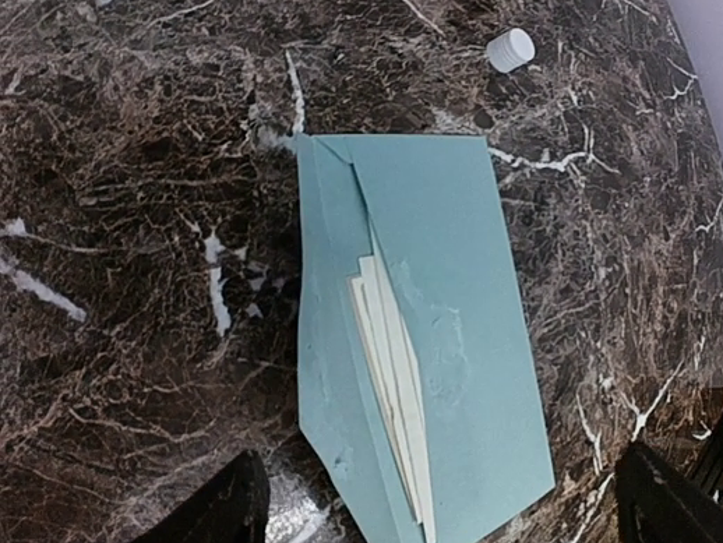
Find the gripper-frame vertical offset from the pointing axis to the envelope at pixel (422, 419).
Down by 8.2 centimeters
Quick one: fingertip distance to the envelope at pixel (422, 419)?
Approximately 12.4 centimeters
